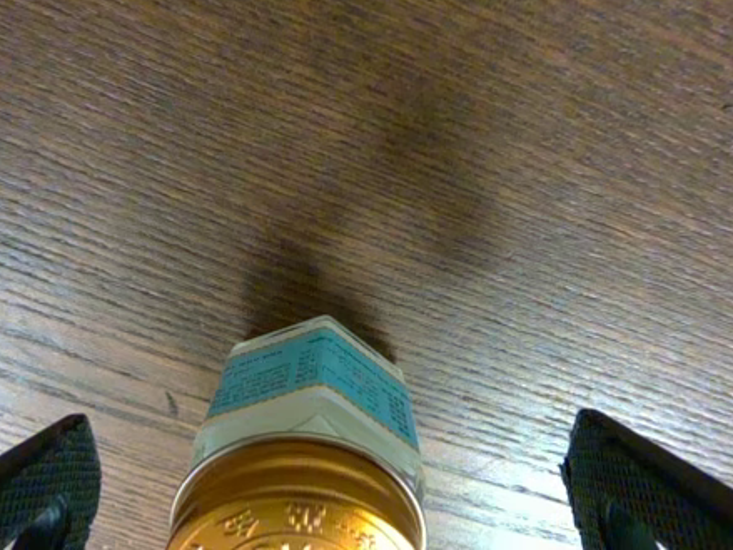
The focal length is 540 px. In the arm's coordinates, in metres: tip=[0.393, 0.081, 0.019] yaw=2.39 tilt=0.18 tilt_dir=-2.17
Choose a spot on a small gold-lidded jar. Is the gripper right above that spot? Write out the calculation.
Small gold-lidded jar: pixel (301, 492)
Where the gripper would land: (331, 442)
Offset right in the picture: about -0.003 m
Offset up in the picture: about 0.007 m, after correcting for the viewing angle (in raw pixels, the point is below the landing spot)
Picture right, in the arm's axes = (cos(yaw), sin(yaw)) = (cos(2.39), sin(2.39)) = (-0.731, 0.683)
Picture up, in the arm's axes = (-sin(yaw), cos(yaw)) = (-0.683, -0.731)
Move = offset right * picture right + offset up * picture up = -0.003 * (-0.731, 0.683) + 0.007 * (-0.683, -0.731) = (-0.003, -0.007) m
Target = tip + move = (0.393, 0.081) + (-0.003, -0.007) = (0.390, 0.074) m
Length of the move = sqrt((-0.003)^2 + (-0.007)^2) = 0.008 m
Lined up (within 0.02 m)? 0.008 < 0.02, so yes
